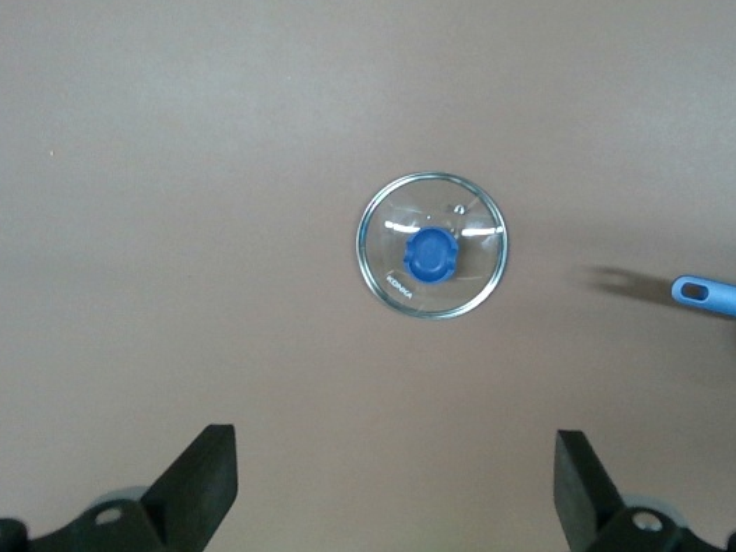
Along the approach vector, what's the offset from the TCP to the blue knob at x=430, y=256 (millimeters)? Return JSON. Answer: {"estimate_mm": 413}
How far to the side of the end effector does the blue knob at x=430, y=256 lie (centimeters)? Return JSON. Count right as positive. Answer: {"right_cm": 1.0}
